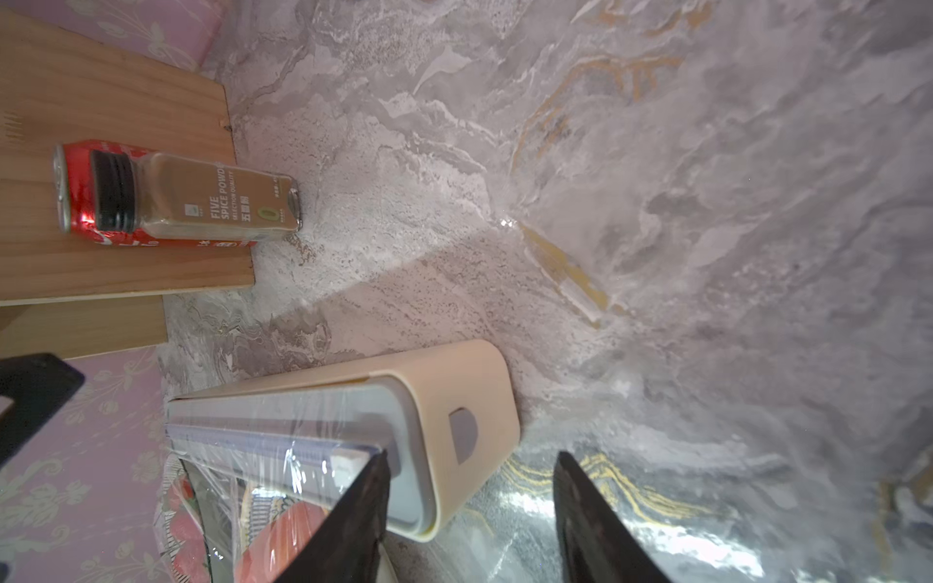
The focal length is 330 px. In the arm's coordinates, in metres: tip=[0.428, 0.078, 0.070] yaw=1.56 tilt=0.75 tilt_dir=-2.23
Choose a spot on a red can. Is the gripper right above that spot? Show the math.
Red can: pixel (79, 159)
Where the gripper would land: (548, 408)
Gap right in the image ≈ -0.256 m
Gap up in the image ≈ 0.116 m
Image right, in the arm's axes = (cos(yaw), sin(yaw)) = (cos(1.56), sin(1.56)) = (0.011, 1.000)
Image up, in the arm's axes = (-sin(yaw), cos(yaw)) = (-1.000, 0.011)
Move = gap right × image right + gap up × image up = -0.256 × (0.011, 1.000) + 0.116 × (-1.000, 0.011) = (-0.119, -0.255) m
Goal = tip + move = (0.428, 0.078) + (-0.119, -0.255) = (0.309, -0.177) m
Distance to move = √((-0.119)² + (-0.255)²) = 0.281 m
Lined up (within 0.02 m)? 0.281 ≥ 0.02, so no
